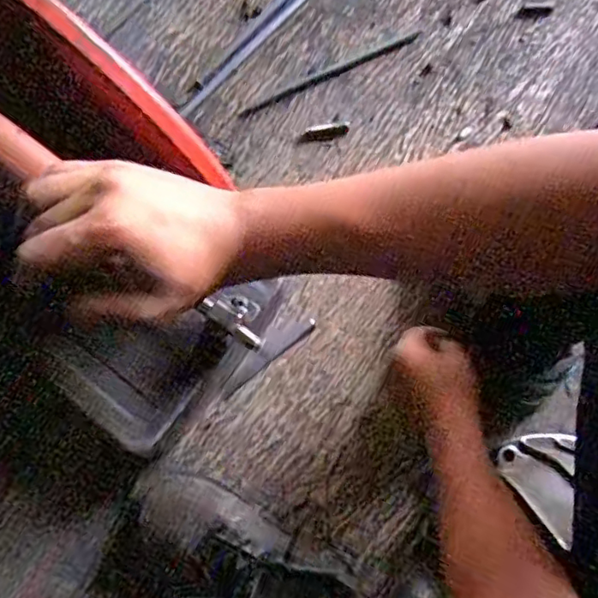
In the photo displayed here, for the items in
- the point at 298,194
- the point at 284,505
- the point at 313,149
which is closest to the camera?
the point at 298,194

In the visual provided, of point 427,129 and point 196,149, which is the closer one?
point 196,149

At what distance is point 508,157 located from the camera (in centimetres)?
29.8

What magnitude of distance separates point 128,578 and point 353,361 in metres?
0.325

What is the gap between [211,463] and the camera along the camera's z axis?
0.674m

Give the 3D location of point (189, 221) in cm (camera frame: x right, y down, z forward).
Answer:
(-5.7, -4.1, 29.4)

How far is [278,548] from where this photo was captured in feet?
1.955

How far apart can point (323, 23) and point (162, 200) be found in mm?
628

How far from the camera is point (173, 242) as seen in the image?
0.285m

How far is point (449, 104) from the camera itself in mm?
792

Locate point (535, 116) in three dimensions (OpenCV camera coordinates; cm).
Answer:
(33.4, -25.7, 78.8)

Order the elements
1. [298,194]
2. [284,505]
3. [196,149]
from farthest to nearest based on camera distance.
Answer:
1. [284,505]
2. [196,149]
3. [298,194]

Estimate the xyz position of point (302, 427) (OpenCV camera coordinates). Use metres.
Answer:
(0.004, 0.147, 0.692)

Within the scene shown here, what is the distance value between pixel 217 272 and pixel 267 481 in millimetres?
428

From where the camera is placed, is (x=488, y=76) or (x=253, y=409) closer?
(x=253, y=409)

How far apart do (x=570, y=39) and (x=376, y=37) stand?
0.289 m

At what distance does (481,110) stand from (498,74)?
2.65 inches

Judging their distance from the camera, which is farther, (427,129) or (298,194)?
(427,129)

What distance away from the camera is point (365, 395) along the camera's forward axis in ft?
2.310

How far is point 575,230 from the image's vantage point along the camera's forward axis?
0.313 metres

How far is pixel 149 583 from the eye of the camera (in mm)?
575

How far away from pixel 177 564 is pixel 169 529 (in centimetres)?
3.2

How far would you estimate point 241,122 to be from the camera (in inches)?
30.42
